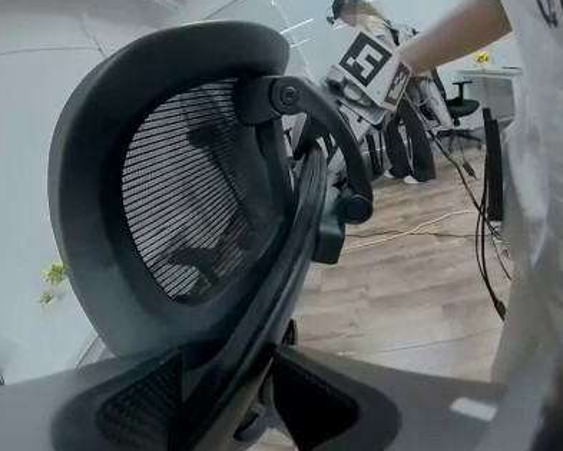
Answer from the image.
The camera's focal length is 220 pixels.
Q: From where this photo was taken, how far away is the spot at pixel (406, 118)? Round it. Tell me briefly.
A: Relative to the camera, the spot at pixel (406, 118) sits at a depth of 1.66 metres.
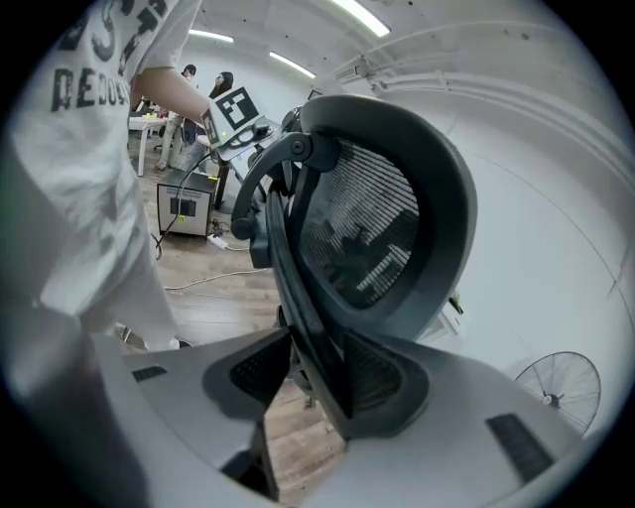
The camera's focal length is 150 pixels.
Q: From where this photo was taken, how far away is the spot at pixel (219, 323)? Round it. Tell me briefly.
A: Relative to the camera, the spot at pixel (219, 323) sits at a depth of 0.81 metres.
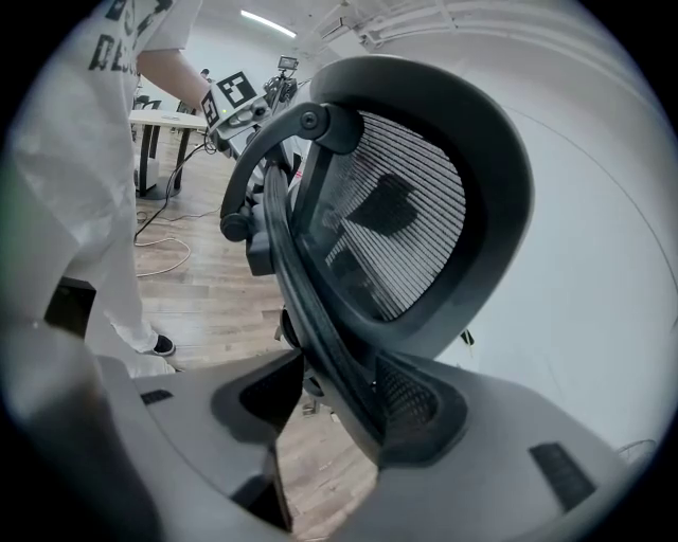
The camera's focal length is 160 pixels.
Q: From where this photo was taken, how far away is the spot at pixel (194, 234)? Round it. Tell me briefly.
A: Relative to the camera, the spot at pixel (194, 234) sits at a depth of 1.04 metres.
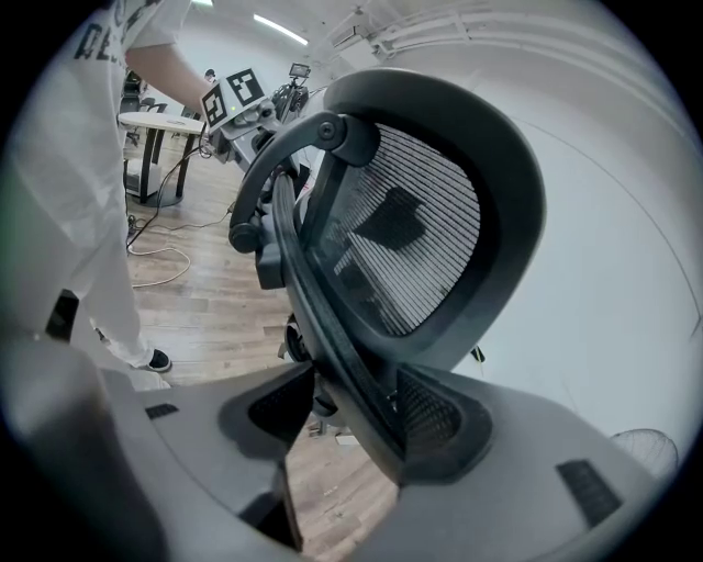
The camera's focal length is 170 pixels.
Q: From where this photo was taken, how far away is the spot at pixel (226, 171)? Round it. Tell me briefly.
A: Relative to the camera, the spot at pixel (226, 171) sits at a depth of 2.07 metres.
